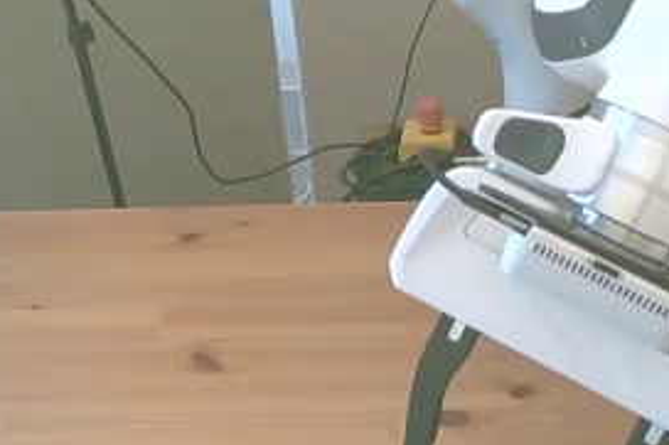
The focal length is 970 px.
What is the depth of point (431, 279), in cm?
47.9
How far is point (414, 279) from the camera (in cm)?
48.1
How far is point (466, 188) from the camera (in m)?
0.462
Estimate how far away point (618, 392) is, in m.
0.458
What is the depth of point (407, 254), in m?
0.480
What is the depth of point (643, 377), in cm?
45.3
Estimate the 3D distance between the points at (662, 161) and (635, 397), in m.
0.114
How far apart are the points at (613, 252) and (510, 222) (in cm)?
5.3
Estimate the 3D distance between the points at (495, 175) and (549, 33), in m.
0.085
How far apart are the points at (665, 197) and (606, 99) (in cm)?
5.4
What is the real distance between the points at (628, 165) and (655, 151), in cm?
1.3
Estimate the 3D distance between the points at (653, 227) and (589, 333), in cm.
6.4
